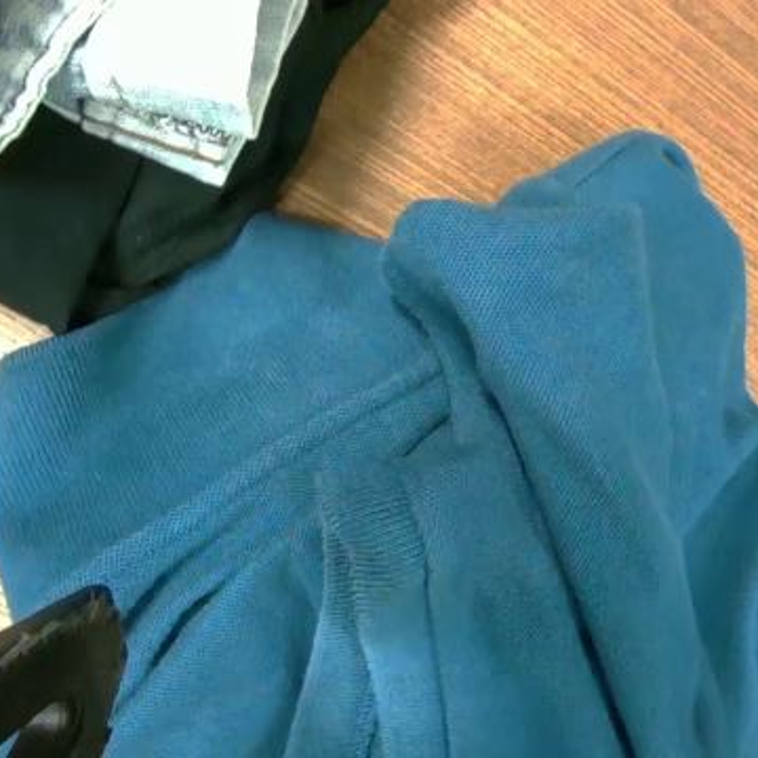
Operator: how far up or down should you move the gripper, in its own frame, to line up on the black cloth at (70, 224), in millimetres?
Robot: Up: 34 millimetres
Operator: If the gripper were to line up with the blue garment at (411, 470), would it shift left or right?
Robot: Left
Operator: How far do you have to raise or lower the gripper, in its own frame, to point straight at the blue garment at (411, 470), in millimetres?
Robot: Down: 23 millimetres
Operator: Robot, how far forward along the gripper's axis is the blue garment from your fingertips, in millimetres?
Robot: 73 millimetres
